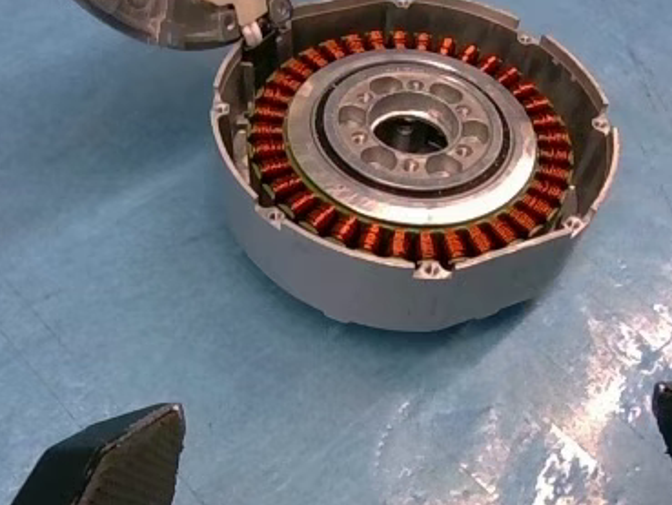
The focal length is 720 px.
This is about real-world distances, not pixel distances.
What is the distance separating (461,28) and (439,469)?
13.1 cm

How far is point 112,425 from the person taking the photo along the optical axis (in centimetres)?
8.8

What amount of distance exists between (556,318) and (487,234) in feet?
0.128

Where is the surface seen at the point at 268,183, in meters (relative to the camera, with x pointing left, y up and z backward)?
(0.017, 0.017, -0.182)

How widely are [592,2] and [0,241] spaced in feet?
0.772

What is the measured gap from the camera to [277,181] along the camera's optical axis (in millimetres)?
182

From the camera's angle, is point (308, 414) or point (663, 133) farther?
point (663, 133)

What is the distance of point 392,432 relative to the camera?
173mm

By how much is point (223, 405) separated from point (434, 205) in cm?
7.1

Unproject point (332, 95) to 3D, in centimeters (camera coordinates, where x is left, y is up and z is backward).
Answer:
(0.1, 4.1, -19.6)

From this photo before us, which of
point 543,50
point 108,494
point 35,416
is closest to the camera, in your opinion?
point 108,494

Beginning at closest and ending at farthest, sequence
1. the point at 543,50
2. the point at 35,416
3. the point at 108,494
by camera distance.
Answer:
the point at 108,494 < the point at 35,416 < the point at 543,50

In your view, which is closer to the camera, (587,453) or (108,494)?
(108,494)

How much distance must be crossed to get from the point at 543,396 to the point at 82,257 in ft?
0.427

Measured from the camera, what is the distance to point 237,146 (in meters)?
0.196

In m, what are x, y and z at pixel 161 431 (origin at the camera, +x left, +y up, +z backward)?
(0.023, -0.024, -0.094)

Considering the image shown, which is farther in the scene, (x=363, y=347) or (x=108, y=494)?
(x=363, y=347)

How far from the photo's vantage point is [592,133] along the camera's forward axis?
19.6 centimetres

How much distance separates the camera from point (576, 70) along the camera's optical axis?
204 mm

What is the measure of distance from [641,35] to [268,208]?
0.615 ft

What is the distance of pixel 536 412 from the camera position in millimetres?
178

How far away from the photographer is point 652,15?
0.290 meters

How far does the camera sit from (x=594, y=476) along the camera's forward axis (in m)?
0.168
